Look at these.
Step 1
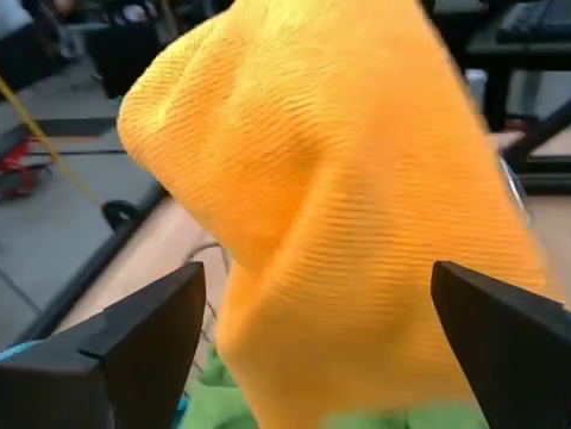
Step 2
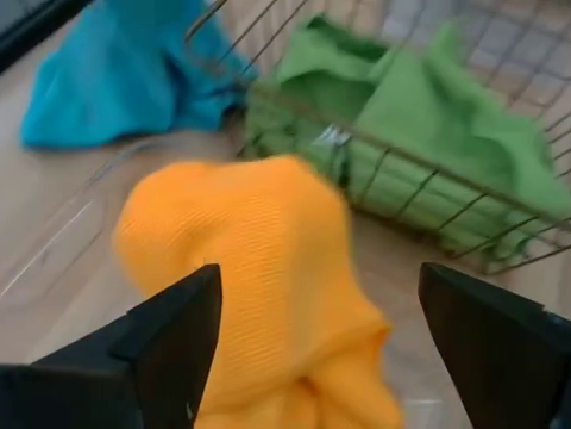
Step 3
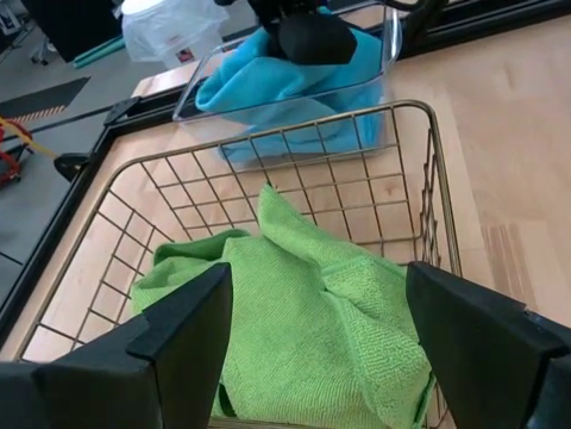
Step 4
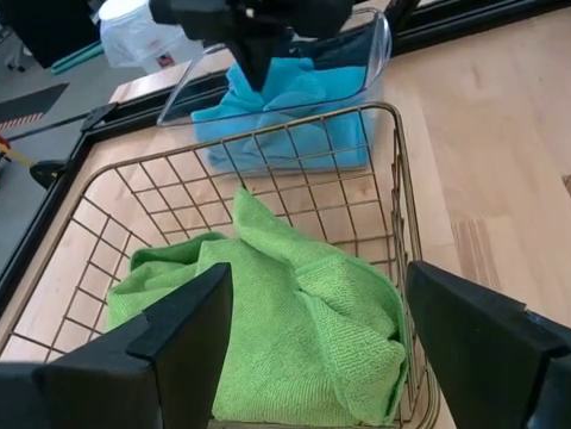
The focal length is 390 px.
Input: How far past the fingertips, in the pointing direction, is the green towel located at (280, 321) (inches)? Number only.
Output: 5.8
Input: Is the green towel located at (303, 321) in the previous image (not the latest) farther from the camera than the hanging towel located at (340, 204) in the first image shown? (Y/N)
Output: Y
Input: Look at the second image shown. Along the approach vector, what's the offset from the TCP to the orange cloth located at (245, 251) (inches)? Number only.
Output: 2.5
